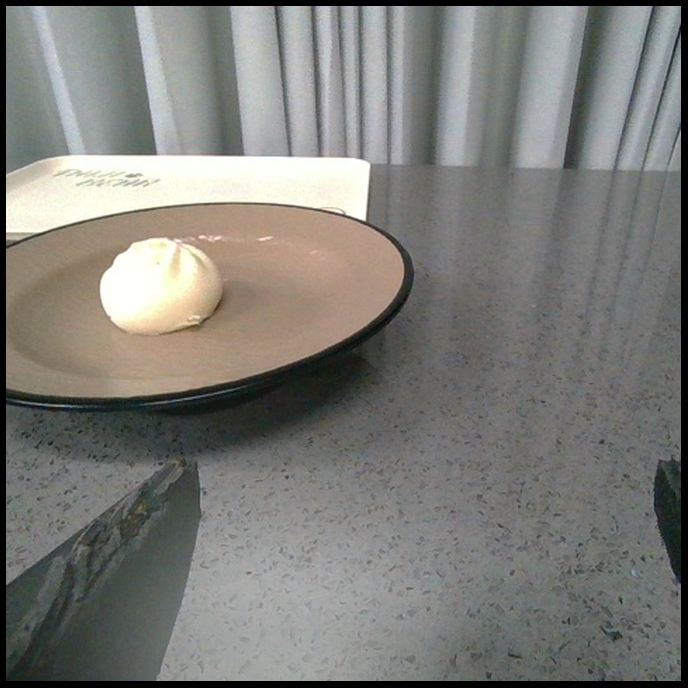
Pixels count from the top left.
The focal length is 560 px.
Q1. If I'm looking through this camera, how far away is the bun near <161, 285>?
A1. 261 mm

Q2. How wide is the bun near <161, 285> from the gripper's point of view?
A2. 56 mm

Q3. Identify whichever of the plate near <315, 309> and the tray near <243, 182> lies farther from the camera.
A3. The tray

